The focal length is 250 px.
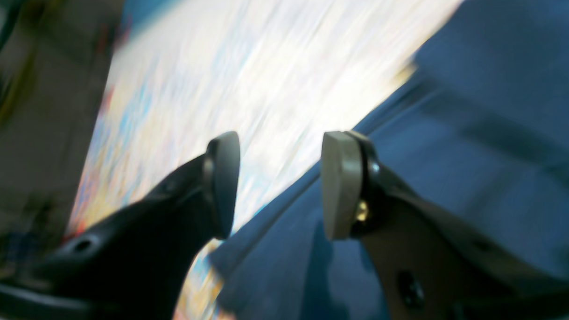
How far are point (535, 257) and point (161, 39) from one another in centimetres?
74.8

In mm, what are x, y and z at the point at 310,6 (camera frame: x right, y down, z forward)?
(42, -253, 418)

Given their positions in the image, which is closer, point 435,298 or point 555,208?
point 435,298

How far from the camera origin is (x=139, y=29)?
0.712m

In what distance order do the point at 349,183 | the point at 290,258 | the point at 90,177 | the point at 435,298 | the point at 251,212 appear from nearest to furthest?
1. the point at 435,298
2. the point at 349,183
3. the point at 290,258
4. the point at 251,212
5. the point at 90,177

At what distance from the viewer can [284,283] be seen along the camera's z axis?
0.856 feet

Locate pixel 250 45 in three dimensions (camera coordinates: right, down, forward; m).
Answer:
(-0.059, -0.201, 0.451)

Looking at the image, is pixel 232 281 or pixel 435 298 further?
pixel 232 281

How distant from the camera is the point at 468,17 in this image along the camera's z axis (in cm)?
28.0

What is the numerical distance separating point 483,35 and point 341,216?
0.303 m

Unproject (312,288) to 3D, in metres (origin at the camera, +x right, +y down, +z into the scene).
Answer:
(0.027, 0.127, 0.247)

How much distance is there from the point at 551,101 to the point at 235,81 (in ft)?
1.291

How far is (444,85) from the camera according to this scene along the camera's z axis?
10.41 inches

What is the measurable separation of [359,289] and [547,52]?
283 mm

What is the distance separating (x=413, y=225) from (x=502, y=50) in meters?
0.290

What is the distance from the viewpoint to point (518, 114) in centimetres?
22.3

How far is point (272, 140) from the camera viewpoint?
0.345 meters

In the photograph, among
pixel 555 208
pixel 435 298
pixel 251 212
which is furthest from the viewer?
pixel 251 212

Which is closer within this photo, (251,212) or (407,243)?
(407,243)

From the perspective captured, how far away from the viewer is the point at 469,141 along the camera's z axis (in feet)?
0.767

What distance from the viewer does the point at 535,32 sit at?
9.48 inches

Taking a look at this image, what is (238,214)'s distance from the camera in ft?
1.059

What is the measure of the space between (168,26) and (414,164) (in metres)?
0.657
